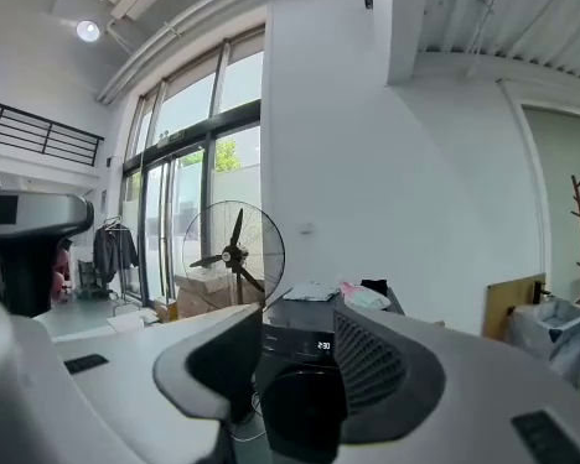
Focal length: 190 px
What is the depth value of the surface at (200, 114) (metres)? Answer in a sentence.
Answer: That's 2.60 m.
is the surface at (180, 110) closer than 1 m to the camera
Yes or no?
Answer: no
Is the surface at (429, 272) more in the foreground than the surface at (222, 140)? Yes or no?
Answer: yes
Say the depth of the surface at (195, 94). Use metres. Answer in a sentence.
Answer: Its depth is about 2.71 m.
